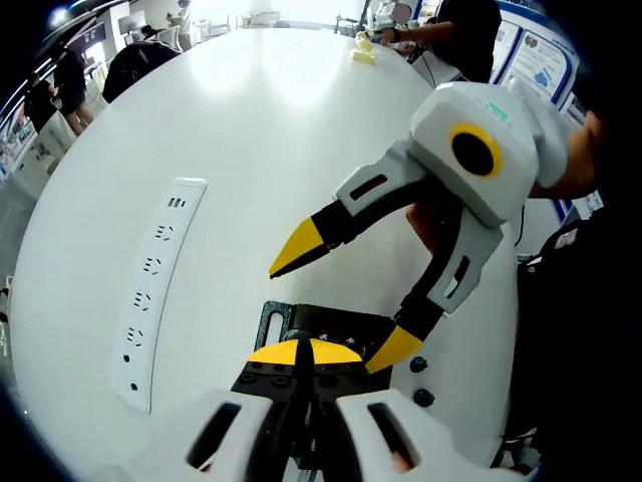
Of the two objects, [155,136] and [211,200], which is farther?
[155,136]

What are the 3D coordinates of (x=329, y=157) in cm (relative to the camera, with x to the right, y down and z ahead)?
(2.2, -12.9, 28.8)

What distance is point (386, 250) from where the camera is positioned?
0.778ft

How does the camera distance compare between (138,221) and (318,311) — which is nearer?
(318,311)

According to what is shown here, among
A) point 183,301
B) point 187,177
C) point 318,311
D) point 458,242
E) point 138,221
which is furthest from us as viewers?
point 187,177

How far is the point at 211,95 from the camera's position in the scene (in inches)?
13.44

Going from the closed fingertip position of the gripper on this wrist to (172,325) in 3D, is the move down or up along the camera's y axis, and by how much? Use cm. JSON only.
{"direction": "down", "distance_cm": 2.1}

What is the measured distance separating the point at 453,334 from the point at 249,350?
0.773 feet

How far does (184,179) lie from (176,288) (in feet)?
0.491

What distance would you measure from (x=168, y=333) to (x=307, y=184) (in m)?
0.237

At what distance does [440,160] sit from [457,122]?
2.7 cm

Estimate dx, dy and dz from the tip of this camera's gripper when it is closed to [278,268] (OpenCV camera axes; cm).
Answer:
(-2.8, -4.3, 2.6)

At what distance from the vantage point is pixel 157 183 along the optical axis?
0.757 ft

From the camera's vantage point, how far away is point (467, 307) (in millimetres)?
221

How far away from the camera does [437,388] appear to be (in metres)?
0.175

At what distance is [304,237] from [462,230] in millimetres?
100

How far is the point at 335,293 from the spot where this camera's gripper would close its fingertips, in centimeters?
9.5

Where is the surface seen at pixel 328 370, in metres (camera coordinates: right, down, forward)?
(0.006, 0.053, 0.079)

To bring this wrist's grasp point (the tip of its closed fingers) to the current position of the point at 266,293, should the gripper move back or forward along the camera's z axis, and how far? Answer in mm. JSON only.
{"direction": "forward", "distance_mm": 82}

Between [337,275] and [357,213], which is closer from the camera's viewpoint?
[357,213]

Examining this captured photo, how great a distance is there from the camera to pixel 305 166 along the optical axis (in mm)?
273

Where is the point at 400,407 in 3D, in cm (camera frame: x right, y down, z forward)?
(2.8, 5.2, 4.9)

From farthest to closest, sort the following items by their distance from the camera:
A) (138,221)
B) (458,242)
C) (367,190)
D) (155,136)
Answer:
1. (155,136)
2. (138,221)
3. (367,190)
4. (458,242)

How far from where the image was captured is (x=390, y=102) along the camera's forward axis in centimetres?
41.9

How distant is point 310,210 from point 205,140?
21.4 centimetres

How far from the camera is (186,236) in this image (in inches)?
8.17

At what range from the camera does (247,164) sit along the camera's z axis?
261 millimetres
